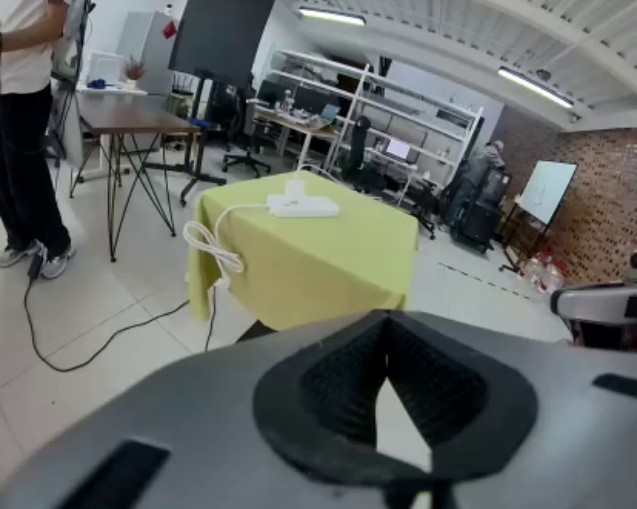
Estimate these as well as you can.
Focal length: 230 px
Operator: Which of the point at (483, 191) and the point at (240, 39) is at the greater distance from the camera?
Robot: the point at (483, 191)
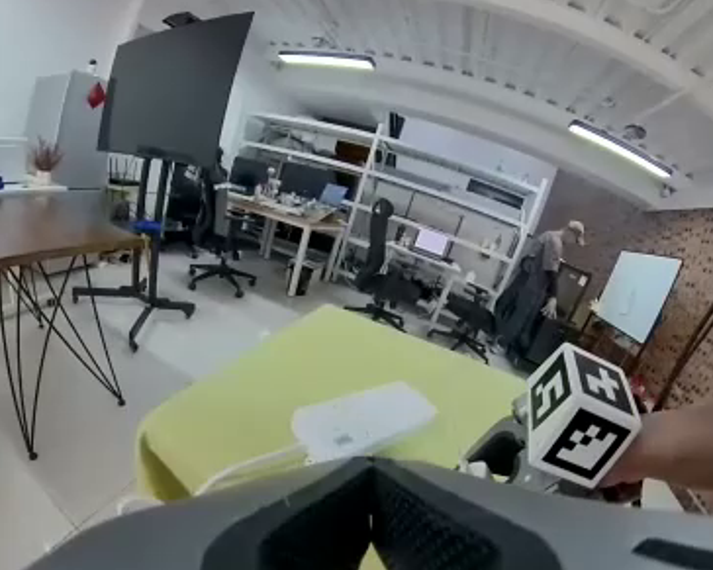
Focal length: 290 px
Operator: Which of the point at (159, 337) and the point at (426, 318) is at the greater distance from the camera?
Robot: the point at (426, 318)
